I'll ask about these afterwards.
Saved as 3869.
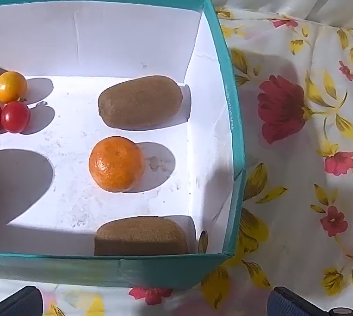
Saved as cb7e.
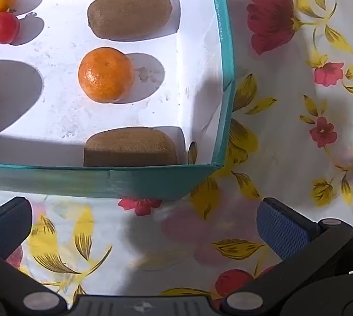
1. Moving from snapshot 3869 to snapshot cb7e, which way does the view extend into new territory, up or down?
Down.
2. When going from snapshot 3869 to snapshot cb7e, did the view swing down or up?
Down.
